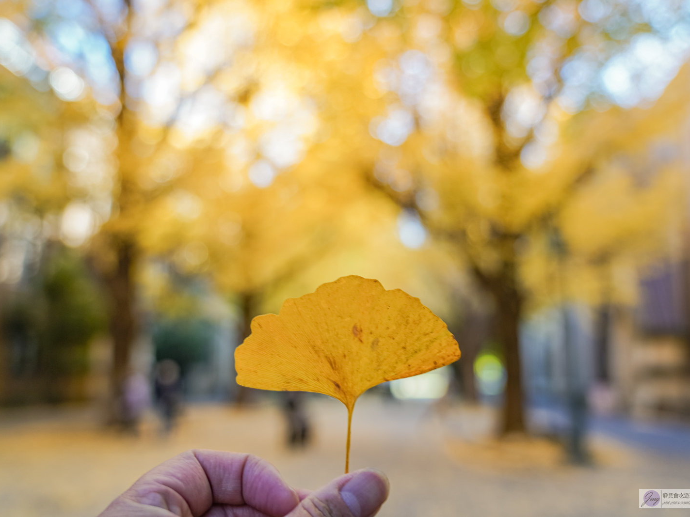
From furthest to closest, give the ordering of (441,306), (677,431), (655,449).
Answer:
(441,306) → (677,431) → (655,449)

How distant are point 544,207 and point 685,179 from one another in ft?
20.8

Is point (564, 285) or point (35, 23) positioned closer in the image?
point (35, 23)

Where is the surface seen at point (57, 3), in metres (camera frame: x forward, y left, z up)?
(7.98, 4.35, 3.87)

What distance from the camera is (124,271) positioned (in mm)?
11780

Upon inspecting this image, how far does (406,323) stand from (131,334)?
497 inches

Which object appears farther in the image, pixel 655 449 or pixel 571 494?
pixel 655 449

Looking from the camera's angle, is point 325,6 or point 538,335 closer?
point 325,6

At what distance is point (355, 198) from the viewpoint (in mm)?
11404

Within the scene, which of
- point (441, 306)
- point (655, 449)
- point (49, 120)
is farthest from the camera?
point (441, 306)

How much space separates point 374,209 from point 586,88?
6.17 meters

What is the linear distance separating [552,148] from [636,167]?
177 inches

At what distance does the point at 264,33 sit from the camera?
8829mm

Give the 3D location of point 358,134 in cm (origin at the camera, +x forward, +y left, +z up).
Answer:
(883, -21, 206)

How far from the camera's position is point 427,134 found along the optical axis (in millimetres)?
9418

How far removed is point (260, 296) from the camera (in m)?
20.5

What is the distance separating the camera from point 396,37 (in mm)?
7796

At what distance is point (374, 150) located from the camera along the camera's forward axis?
9464mm

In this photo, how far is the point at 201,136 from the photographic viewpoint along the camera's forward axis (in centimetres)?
972

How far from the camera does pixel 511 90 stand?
9.05 m

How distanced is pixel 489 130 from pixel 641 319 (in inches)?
484

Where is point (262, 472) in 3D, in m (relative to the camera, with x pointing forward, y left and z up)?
(0.99, 0.15, -0.40)

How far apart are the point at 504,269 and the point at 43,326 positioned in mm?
15407
